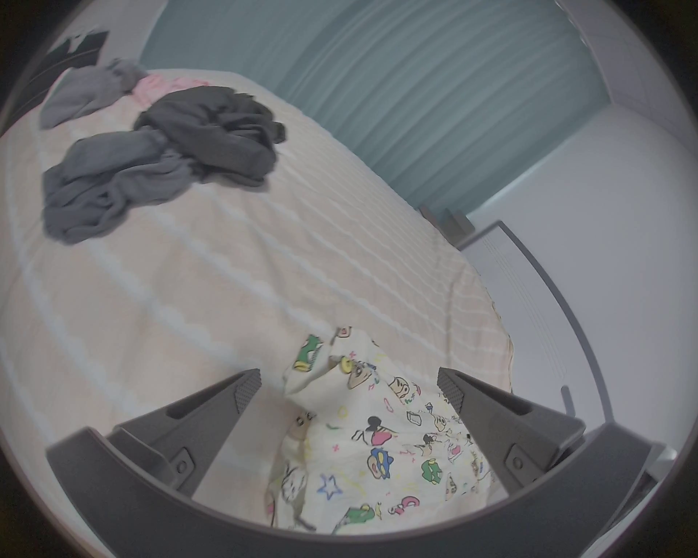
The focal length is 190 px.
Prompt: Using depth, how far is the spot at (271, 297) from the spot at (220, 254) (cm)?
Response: 7.6 cm.

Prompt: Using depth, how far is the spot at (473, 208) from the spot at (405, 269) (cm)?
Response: 152.2 cm.

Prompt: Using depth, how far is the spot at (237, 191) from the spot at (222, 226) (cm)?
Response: 8.7 cm.

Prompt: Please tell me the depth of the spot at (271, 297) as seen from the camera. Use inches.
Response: 8.0 in.

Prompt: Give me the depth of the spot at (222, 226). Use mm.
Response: 203 mm.

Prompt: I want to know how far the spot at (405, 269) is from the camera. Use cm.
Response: 50.8 cm.

